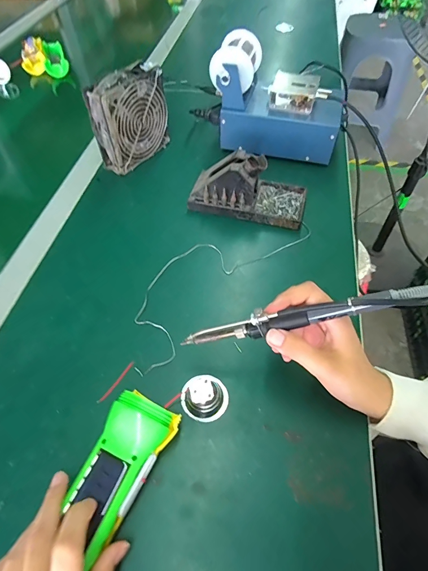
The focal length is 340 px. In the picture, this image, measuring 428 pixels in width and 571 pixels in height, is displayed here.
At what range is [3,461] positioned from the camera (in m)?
0.300

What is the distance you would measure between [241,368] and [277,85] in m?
0.453

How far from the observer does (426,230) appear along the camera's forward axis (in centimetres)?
147.1

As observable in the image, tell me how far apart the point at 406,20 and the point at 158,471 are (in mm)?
977

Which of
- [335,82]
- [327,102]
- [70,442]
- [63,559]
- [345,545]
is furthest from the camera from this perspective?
[335,82]

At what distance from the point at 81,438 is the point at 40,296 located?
17.3 cm

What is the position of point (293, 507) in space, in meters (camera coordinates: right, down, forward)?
(0.067, 0.186, 0.283)

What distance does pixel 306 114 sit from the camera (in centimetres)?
51.2

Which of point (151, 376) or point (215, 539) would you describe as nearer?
point (215, 539)

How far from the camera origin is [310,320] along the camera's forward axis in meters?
0.281

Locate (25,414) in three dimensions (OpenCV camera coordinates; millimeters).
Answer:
(-180, 123, 323)

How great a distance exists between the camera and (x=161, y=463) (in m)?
0.300

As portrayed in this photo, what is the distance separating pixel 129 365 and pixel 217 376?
0.093 metres

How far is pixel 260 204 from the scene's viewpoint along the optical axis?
48.3 centimetres

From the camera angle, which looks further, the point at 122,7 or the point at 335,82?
the point at 122,7

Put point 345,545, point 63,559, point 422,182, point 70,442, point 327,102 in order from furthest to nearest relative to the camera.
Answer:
1. point 422,182
2. point 327,102
3. point 70,442
4. point 345,545
5. point 63,559

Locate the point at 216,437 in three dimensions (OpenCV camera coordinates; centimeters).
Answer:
(0.2, 14.1, 31.3)

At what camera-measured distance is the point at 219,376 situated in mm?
348

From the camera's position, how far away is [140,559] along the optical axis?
0.841 feet

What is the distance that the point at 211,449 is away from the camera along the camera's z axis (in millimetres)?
309

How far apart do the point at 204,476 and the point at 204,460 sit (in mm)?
13

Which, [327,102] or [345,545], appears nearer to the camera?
[345,545]

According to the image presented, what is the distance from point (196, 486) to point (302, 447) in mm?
100
